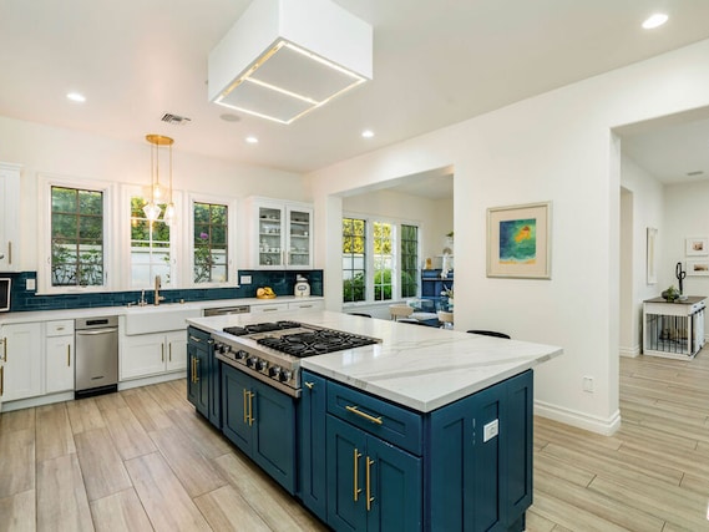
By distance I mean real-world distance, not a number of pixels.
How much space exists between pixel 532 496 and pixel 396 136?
3720 millimetres

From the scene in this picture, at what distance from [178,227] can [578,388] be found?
4.85 meters

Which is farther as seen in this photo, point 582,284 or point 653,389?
point 653,389

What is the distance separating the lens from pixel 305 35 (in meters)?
2.01

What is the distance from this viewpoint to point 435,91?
10.7 feet

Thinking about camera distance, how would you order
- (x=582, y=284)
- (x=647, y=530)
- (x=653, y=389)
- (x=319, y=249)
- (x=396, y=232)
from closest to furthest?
(x=647, y=530) < (x=582, y=284) < (x=653, y=389) < (x=319, y=249) < (x=396, y=232)

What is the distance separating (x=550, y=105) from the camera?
3.23m

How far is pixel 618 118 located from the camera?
112 inches

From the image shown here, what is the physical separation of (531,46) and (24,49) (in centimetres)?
355

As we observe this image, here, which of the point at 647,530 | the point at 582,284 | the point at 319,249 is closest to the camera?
the point at 647,530

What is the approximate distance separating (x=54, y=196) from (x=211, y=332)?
2.83m

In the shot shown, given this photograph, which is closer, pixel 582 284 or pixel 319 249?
pixel 582 284

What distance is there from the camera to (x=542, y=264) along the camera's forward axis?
10.8 ft

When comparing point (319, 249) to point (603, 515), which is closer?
point (603, 515)

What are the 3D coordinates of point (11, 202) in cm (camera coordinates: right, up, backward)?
(-329, 61, -375)

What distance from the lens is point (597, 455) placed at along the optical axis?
2647mm

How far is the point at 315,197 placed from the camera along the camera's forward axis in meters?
6.14

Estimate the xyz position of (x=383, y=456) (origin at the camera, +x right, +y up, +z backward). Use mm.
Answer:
(121, -788, -1547)

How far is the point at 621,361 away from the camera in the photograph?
5139 millimetres

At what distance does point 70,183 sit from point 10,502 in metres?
3.28

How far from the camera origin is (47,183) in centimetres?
419

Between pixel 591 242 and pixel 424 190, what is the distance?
459 cm

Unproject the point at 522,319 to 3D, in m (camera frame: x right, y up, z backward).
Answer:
(1.58, -0.50, -3.46)
